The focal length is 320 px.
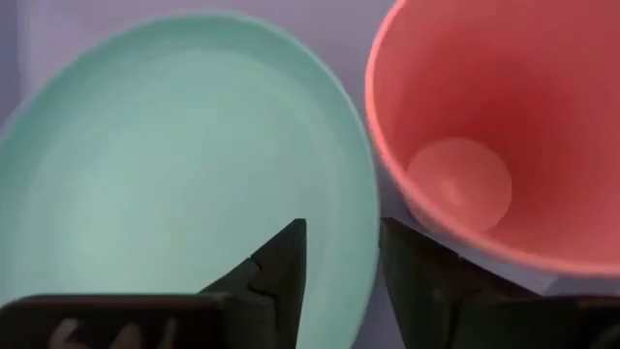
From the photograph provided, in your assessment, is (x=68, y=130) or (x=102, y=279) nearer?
(x=102, y=279)

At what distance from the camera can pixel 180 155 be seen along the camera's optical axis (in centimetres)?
20.1

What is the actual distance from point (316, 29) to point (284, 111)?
0.217 feet

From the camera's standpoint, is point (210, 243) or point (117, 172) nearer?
point (210, 243)

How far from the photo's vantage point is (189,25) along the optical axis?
196mm

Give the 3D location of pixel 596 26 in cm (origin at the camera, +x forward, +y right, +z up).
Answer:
(8.0, 7.3, 3.8)

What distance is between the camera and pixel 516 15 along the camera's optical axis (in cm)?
8.8

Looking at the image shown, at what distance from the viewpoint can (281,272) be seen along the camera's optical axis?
0.066m

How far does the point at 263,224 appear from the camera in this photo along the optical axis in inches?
7.03

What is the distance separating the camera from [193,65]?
0.206 meters

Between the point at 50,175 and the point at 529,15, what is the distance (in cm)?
27.0

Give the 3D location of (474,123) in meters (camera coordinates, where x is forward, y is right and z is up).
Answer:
(0.148, 0.077, 0.025)

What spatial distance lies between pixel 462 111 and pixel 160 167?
0.178 meters

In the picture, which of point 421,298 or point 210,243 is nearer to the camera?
point 421,298

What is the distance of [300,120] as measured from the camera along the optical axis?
7.25 inches

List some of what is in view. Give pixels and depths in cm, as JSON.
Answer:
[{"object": "cup", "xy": [484, 137], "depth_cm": 15.4}]

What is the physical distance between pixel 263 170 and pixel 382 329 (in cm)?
10.7

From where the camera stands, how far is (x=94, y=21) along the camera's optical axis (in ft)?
0.850
